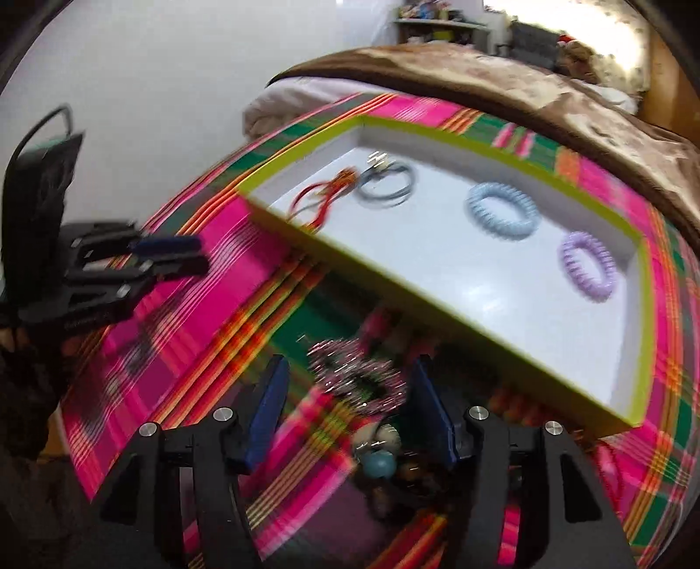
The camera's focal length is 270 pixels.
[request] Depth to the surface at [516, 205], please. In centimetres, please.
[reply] 16.6 centimetres
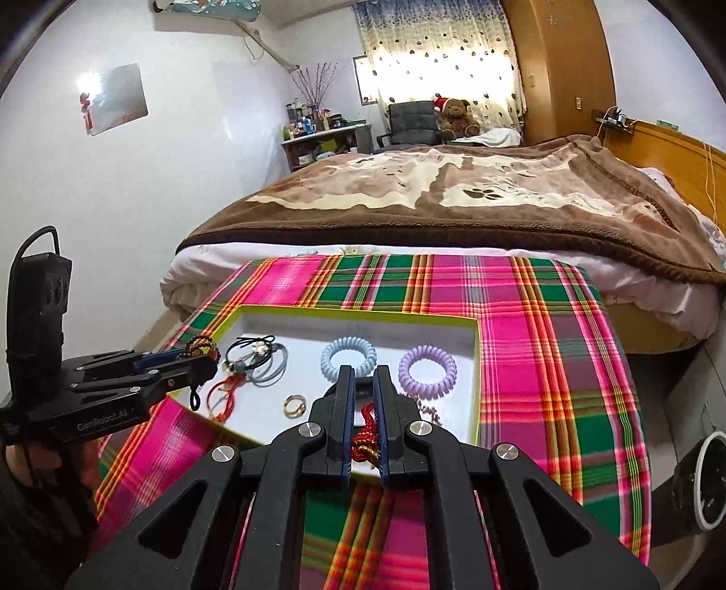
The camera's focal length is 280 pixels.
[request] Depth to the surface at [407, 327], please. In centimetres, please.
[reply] 26.9 centimetres
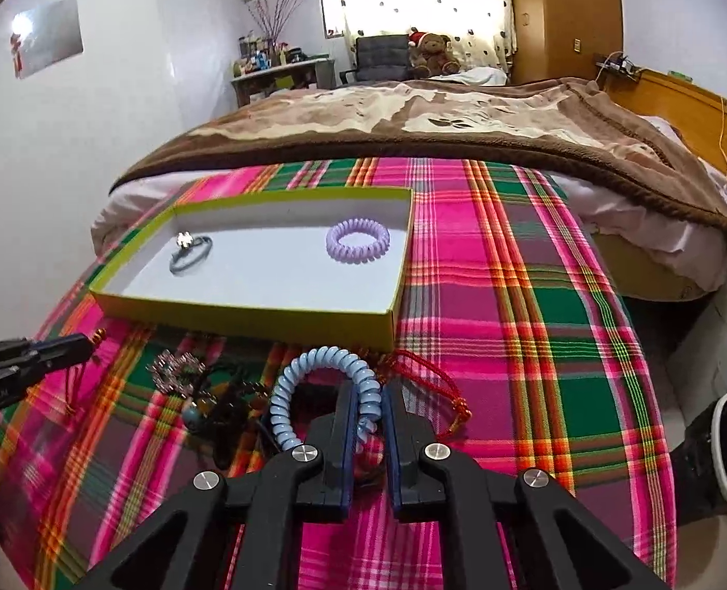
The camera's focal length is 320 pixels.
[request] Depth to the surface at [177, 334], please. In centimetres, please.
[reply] 21.2 centimetres
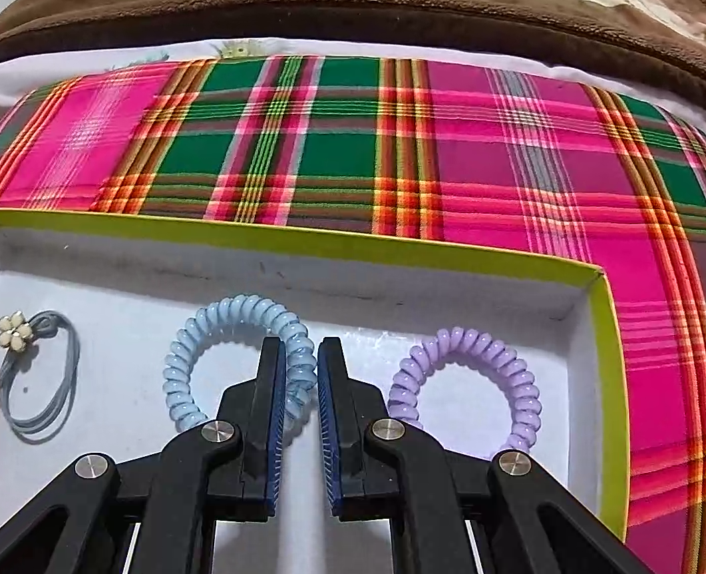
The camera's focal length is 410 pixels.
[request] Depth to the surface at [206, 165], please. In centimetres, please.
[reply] 19.4 centimetres
